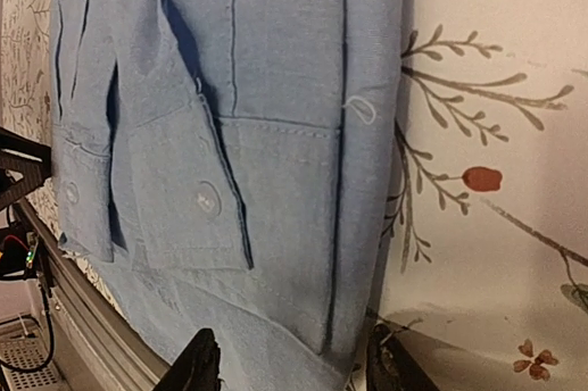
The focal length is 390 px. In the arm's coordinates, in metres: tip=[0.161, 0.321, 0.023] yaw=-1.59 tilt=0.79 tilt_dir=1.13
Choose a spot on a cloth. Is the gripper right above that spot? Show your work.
Cloth: at (225, 8)
Spot straight below the gripper: (304, 335)
Error right in the image ≈ -0.027 m
Error up in the image ≈ 0.089 m
Image right, in the arm's axes = (cos(yaw), sin(yaw)) = (cos(-1.59), sin(-1.59)) = (-0.019, -1.000)
Image up, in the arm's axes = (-sin(yaw), cos(yaw)) = (1.000, -0.019)
Move = error right × image right + error up × image up = -0.027 × (-0.019, -1.000) + 0.089 × (1.000, -0.019) = (0.090, 0.025) m
New position = tip + move = (0.161, 0.321) + (0.090, 0.025) = (0.251, 0.346) m
Distance to move = √(0.090² + 0.025²) = 0.093 m
Lined up (within 0.02 m)? 0.093 ≥ 0.02, so no
